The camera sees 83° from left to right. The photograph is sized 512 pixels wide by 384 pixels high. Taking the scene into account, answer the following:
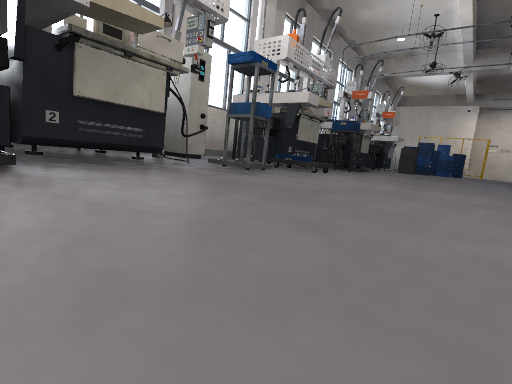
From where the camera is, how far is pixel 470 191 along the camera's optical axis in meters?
3.122

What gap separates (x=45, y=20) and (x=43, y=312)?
8.508ft

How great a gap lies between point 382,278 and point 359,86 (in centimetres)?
794.8

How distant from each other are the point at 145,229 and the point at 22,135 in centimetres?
192.7

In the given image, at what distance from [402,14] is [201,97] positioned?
7.580 meters

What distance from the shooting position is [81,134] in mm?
2204

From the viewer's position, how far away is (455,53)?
10411 mm

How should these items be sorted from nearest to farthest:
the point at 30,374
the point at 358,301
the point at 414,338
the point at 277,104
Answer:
the point at 30,374 → the point at 414,338 → the point at 358,301 → the point at 277,104

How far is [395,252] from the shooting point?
62.2 centimetres

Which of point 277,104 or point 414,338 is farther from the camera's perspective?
point 277,104

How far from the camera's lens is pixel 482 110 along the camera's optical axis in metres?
15.722

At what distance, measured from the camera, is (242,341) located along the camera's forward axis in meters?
0.280

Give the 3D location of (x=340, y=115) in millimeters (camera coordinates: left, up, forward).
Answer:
(-2162, 1957, 7390)

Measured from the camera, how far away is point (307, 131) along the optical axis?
4.929 meters

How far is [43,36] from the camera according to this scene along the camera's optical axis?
1.915m

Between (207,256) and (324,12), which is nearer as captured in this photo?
(207,256)

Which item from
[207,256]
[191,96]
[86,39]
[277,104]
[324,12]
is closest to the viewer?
[207,256]

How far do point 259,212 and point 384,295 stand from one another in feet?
1.691

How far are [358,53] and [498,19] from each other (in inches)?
176.89

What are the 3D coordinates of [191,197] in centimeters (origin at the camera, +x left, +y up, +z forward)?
(22.9, -2.0, 102.4)

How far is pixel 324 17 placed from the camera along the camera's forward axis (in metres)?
8.933

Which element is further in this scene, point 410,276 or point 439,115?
point 439,115

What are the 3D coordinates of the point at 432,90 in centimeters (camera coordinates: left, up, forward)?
(-967.6, 556.4, 1583.5)
